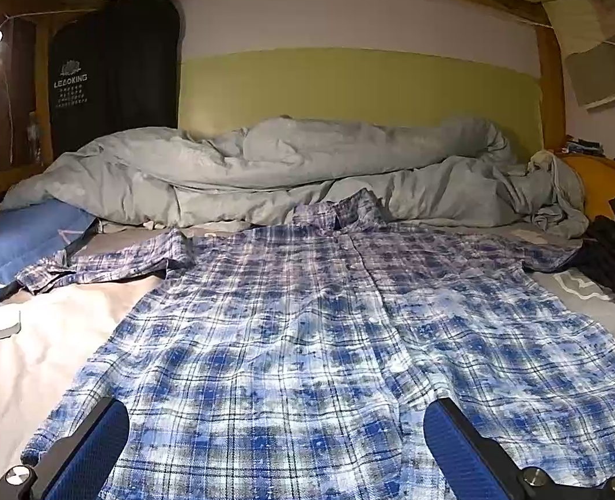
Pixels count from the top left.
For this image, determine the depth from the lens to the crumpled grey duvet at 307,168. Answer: Somewhere near 0.897 m.
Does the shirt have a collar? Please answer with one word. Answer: Yes
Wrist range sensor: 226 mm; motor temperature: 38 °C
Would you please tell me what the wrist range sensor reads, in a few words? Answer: It reads 226 mm.
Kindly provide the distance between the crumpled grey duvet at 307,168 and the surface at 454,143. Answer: ~0.480 m
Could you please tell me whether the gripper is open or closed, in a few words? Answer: The gripper is open.
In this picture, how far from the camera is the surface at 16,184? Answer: Estimated at 0.904 m.
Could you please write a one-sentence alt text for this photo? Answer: A plaid shirt lies spread out on a bed in front of a gripper, with rumpled bedding behind it.
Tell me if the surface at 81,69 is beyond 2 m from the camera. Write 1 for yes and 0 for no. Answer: 0
